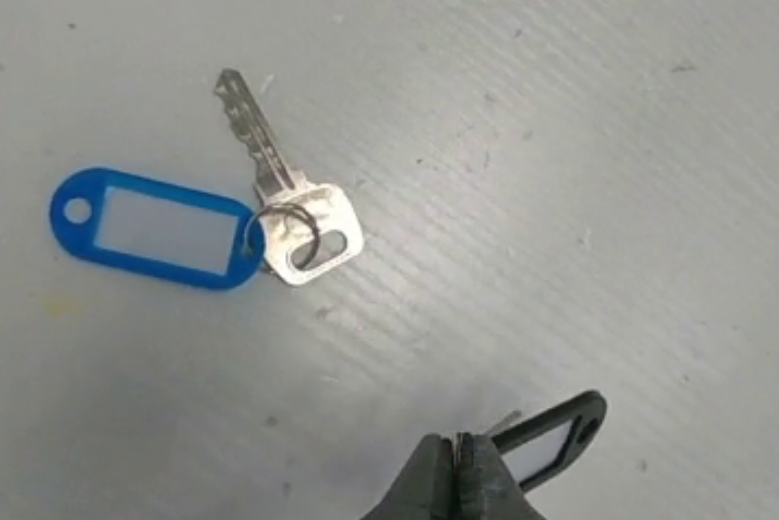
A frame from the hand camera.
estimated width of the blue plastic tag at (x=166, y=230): 2.1 cm
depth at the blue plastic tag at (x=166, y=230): 19.9 cm
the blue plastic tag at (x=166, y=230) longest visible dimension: 4.9 cm
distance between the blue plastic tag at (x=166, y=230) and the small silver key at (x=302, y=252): 3.2 cm
